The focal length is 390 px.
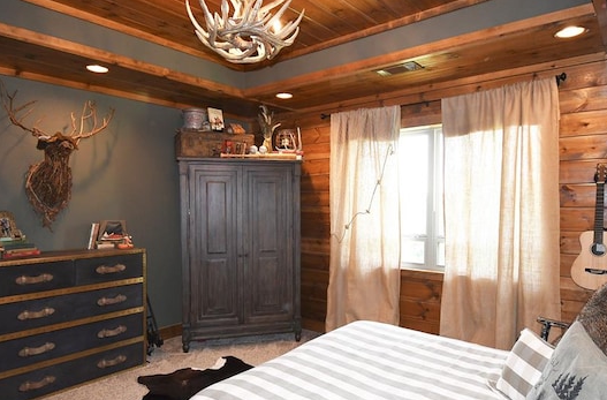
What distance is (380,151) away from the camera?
363 cm

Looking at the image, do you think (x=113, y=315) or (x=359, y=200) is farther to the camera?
(x=359, y=200)

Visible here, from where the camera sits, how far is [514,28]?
2.31m

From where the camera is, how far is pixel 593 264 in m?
2.48

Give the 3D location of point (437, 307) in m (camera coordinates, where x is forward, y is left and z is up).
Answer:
(3.35, -1.16, -0.93)

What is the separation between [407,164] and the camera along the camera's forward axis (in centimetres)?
365

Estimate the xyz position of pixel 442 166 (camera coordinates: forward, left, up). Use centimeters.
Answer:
(335, -121, 29)

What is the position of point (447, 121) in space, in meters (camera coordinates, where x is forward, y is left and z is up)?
(3.21, -1.20, 0.65)

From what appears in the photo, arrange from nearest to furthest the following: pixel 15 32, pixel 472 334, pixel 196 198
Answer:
1. pixel 15 32
2. pixel 472 334
3. pixel 196 198

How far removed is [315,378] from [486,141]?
2.30 metres

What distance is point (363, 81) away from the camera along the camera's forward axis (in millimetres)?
3301

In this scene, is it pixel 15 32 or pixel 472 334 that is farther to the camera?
pixel 472 334

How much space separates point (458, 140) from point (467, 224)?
688 mm

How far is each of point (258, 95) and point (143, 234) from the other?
1.73 meters

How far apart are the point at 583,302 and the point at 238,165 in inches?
117

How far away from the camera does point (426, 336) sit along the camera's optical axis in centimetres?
216

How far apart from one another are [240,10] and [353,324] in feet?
5.89

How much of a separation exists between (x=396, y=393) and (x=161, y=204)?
3.16 m

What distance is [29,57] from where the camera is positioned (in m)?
2.85

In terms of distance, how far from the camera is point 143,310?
3.33m

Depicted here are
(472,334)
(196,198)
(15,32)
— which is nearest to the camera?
(15,32)

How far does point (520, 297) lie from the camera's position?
2830 mm

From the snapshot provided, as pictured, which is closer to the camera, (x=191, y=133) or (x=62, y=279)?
(x=62, y=279)
